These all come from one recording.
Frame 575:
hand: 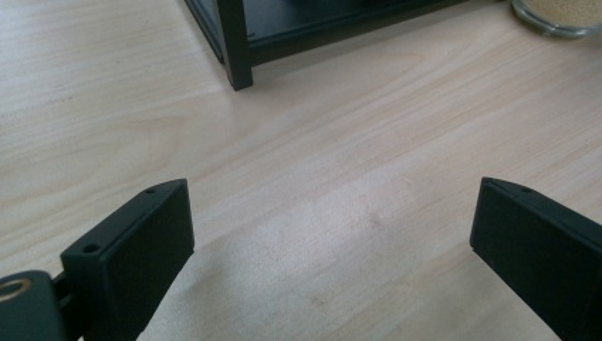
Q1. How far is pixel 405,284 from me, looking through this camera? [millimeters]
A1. approx. 105 mm

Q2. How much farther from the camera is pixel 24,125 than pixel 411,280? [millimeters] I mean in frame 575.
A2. approx. 21 mm

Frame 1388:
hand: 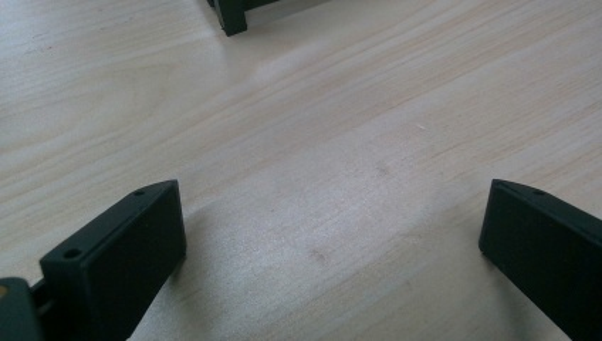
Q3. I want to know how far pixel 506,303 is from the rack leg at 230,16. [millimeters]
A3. approx. 178 mm

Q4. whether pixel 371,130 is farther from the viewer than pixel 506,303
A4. yes

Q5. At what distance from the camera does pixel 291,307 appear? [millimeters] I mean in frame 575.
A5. approx. 99 mm

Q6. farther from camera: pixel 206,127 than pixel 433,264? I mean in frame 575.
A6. yes

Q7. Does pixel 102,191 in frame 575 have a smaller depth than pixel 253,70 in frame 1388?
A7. yes

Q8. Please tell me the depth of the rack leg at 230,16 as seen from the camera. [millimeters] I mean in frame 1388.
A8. approx. 166 mm

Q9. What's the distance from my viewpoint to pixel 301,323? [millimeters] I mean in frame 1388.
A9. approx. 113 mm

